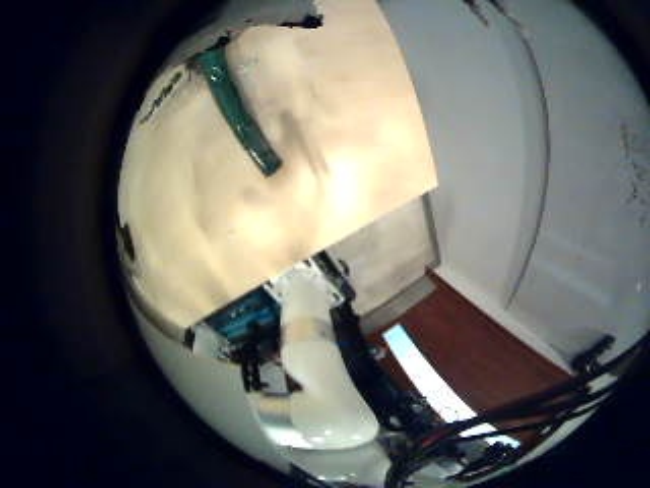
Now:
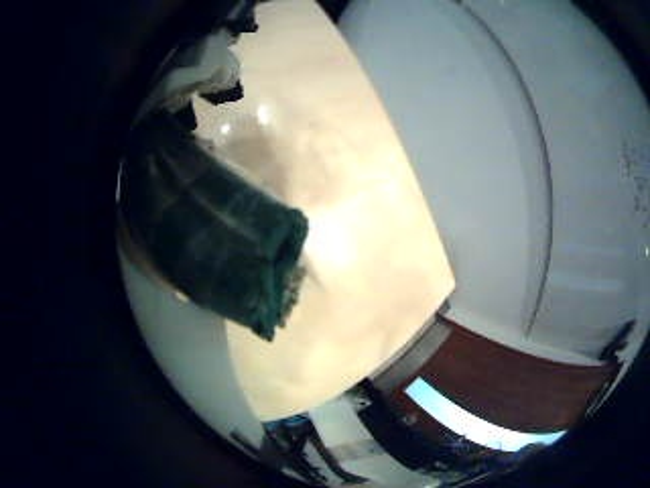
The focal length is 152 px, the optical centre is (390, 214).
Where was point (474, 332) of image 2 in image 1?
[458, 291]
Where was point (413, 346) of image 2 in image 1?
[399, 294]
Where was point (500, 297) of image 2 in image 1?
[487, 258]
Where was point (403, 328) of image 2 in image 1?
[383, 196]
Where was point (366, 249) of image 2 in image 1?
[366, 116]
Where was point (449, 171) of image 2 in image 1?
[457, 120]
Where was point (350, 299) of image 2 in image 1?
[347, 147]
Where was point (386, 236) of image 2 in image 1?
[381, 114]
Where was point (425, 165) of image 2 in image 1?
[436, 113]
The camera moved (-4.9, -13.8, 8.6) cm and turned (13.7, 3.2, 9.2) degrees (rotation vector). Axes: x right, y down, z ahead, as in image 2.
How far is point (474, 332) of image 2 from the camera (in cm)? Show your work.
Same point in image 1: (458, 291)
Lens distortion: too large to triangulate
Depth by eye ~ 95.7 cm
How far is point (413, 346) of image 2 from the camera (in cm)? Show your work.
Same point in image 1: (399, 294)
Lens distortion: too large to triangulate
Depth by eye ~ 118.2 cm
